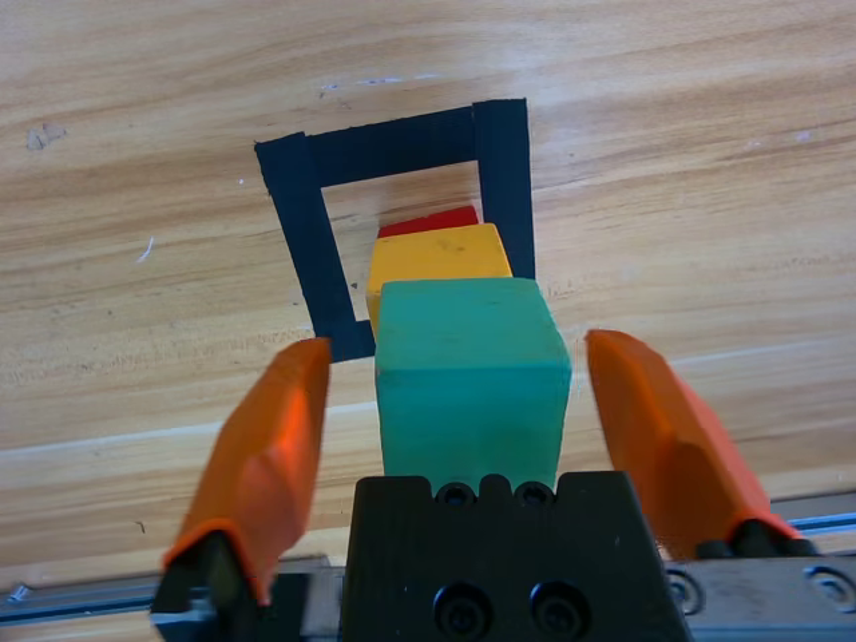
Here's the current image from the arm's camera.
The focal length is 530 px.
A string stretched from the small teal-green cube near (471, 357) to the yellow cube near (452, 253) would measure 7 centimetres.
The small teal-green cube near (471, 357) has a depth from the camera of 11 centimetres.
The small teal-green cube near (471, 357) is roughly 4 centimetres across.
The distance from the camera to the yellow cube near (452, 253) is 17 centimetres.
